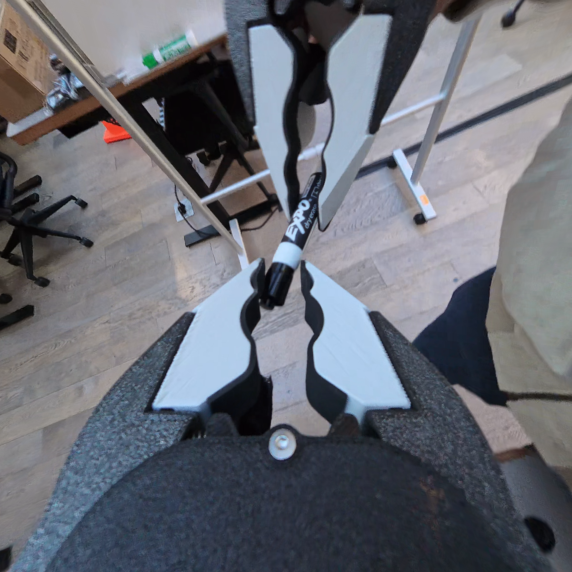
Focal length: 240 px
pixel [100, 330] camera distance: 145.1 cm.
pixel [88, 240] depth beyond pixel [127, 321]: 22.8 cm.
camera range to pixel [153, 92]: 75.0 cm.
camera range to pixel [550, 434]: 23.8 cm.
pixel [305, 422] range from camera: 105.3 cm.
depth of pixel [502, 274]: 23.2 cm.
